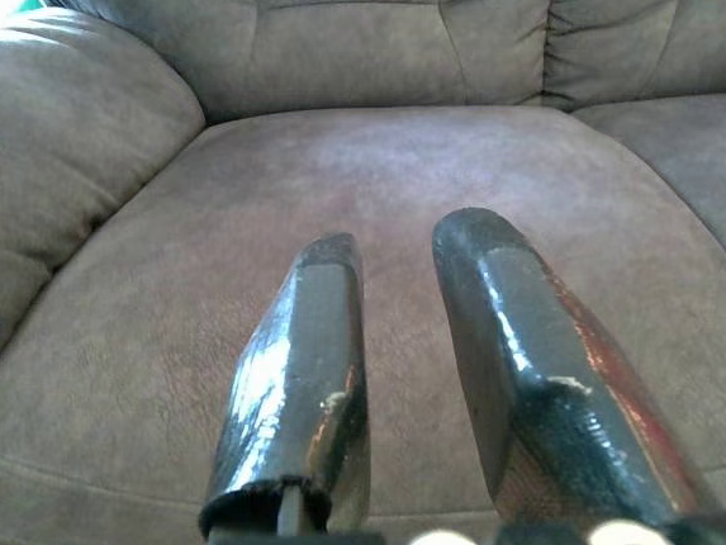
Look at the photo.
### distance camera the seat cushion near (388,157)
0.443 m

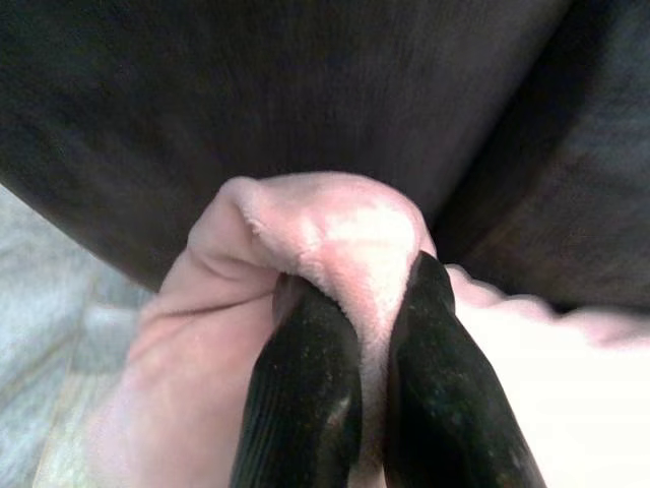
### distance camera the point at (135,175)
0.165 m

